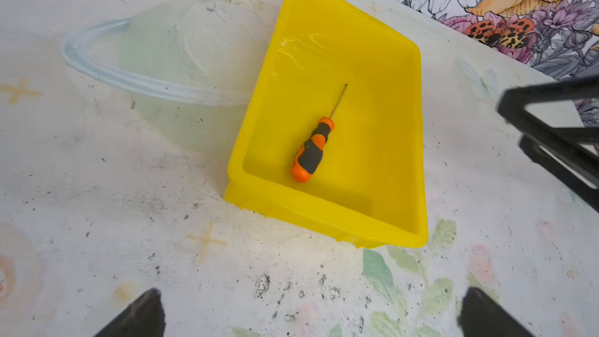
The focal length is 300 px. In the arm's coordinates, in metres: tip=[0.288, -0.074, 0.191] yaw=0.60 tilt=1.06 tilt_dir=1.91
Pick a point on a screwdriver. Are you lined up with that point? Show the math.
Screwdriver: pixel (312, 151)
Going straight down, the gripper lands at: (214, 322)
Offset right in the image ≈ 0.070 m
Offset up in the image ≈ 0.143 m
Image right, in the arm's axes = (cos(yaw), sin(yaw)) = (cos(0.60), sin(0.60)) = (0.825, 0.565)
Image up, in the arm's axes = (-sin(yaw), cos(yaw)) = (-0.565, 0.825)
Move = offset right × image right + offset up × image up = 0.070 × (0.825, 0.565) + 0.143 × (-0.565, 0.825) = (-0.023, 0.158) m
New position = tip + move = (0.288, -0.074) + (-0.023, 0.158) = (0.265, 0.084) m
Length of the move = √((-0.023)² + 0.158²) = 0.160 m
Lined up (within 0.02 m)? 0.160 ≥ 0.02, so no
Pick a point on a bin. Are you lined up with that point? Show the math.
Bin: pixel (375, 136)
Going straight down, the gripper lands at: (214, 322)
Offset right in the image ≈ 0.168 m
Offset up in the image ≈ 0.192 m
Image right, in the arm's axes = (cos(yaw), sin(yaw)) = (cos(0.60), sin(0.60)) = (0.825, 0.565)
Image up, in the arm's axes = (-sin(yaw), cos(yaw)) = (-0.565, 0.825)
Move = offset right × image right + offset up × image up = 0.168 × (0.825, 0.565) + 0.192 × (-0.565, 0.825) = (0.030, 0.253) m
New position = tip + move = (0.288, -0.074) + (0.030, 0.253) = (0.318, 0.179) m
Length of the move = √(0.030² + 0.253²) = 0.255 m
Lined up (within 0.02 m)? 0.255 ≥ 0.02, so no
